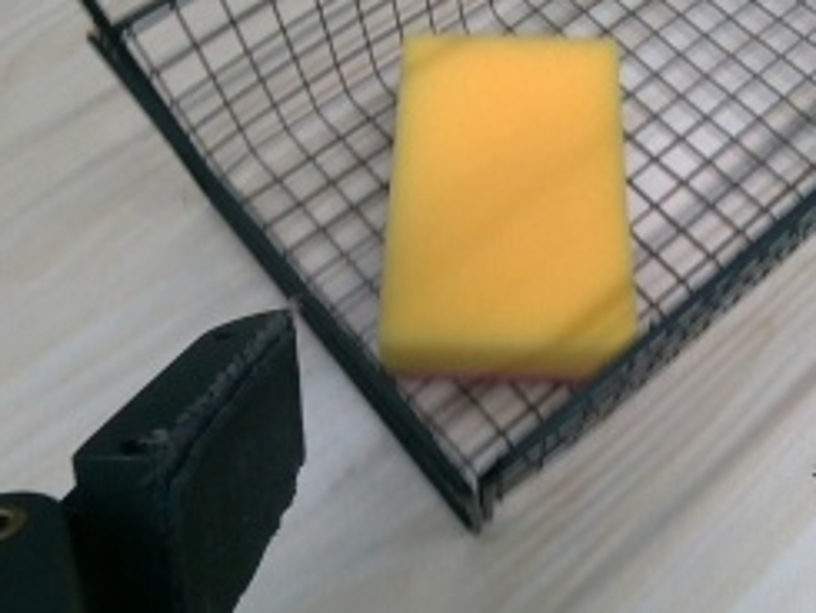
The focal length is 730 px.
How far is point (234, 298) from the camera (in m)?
0.23
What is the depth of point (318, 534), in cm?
20.5
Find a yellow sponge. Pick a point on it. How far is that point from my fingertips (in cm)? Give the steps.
Where the fingertips would meet: at (568, 351), depth ≈ 11.4 cm
Yellow sponge: at (507, 268), depth ≈ 20.1 cm
Ahead = object depth - fingertip depth = 20.1 - 11.4 = 8.7 cm
Right of the fingertips ≈ -0.9 cm
Down from the fingertips ≈ -1.7 cm
Straight-line distance = sqrt(ahead^2 + right^2 + down^2) = sqrt(8.7^2 + (-0.9)^2 + (-1.7)^2) = 8.9 cm
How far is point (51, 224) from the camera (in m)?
0.24
